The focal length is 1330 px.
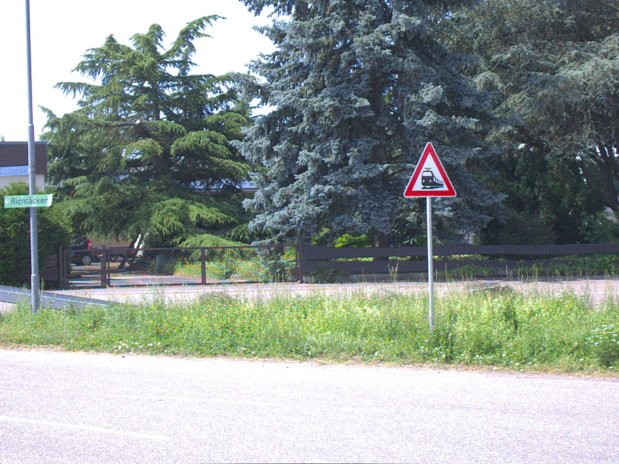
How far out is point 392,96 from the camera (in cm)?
3614

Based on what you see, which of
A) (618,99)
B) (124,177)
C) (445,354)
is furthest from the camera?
(124,177)

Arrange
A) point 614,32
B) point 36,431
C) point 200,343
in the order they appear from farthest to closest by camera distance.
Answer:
point 614,32, point 200,343, point 36,431

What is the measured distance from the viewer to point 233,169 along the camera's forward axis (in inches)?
2298

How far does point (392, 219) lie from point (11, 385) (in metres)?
21.5

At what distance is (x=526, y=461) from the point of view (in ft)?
30.1

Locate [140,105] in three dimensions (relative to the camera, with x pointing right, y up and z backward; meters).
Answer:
(-7.63, 5.67, -59.69)

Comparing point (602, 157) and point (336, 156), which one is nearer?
point (336, 156)

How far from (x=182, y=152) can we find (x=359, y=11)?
19.8 m

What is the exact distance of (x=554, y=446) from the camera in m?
9.84

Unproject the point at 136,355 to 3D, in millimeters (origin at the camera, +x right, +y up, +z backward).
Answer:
(-2381, -1697, -18262)

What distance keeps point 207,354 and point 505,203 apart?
2071cm

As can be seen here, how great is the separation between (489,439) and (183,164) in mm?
48766

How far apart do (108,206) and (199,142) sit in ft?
25.8

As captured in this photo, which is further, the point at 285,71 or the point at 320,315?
the point at 285,71

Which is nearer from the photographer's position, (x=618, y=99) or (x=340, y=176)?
(x=340, y=176)

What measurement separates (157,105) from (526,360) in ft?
137

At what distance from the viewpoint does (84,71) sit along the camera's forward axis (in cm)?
6043

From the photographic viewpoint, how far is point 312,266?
35.7 m

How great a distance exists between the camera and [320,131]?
36.7 m

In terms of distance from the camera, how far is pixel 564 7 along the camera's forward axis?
41.5 metres

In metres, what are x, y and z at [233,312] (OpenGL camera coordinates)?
(-1.14, -1.19, -19.79)

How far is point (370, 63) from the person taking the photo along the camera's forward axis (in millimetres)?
37438
